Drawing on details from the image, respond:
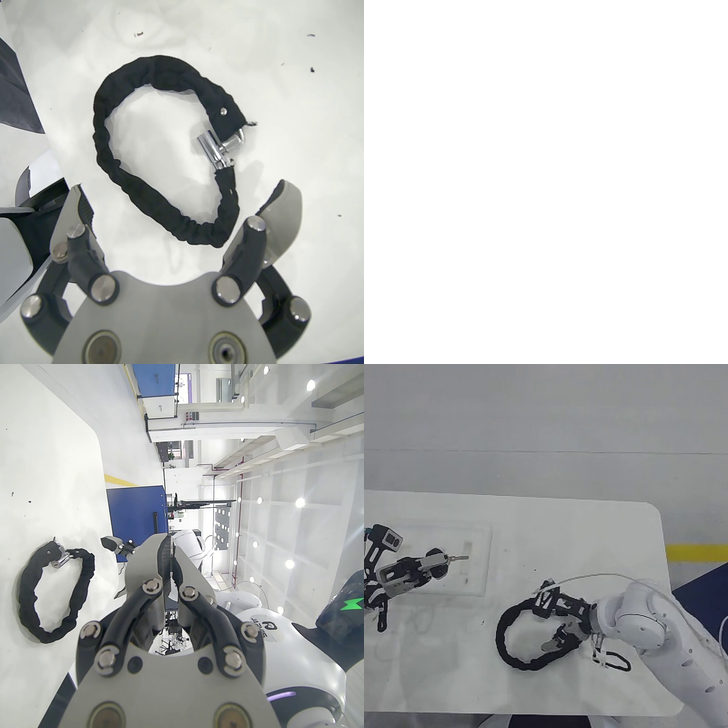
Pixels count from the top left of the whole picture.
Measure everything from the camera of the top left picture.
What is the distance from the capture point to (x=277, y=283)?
0.082 metres

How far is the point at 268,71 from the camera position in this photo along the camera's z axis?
16.8 centimetres

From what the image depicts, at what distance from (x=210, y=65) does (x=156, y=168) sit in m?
0.137

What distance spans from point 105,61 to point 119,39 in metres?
0.033

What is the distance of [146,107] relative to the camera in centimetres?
20.6

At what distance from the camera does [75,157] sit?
0.821 feet

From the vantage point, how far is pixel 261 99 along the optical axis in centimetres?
17.5

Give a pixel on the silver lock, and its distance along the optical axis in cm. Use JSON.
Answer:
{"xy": [211, 150], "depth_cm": 18.3}

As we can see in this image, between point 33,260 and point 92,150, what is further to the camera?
point 33,260

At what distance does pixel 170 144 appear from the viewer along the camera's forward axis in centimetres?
20.9

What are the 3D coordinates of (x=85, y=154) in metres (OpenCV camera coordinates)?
(-0.149, -0.042, 0.244)

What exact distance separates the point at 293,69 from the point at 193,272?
27.7cm

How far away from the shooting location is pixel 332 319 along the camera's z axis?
0.675 ft

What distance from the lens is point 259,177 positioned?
0.192 meters

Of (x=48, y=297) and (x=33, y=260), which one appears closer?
(x=48, y=297)

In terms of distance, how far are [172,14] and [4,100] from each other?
98.3 cm

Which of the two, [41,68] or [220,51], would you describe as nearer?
[220,51]

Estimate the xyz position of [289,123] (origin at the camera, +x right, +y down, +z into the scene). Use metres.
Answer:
(0.114, -0.062, 0.174)
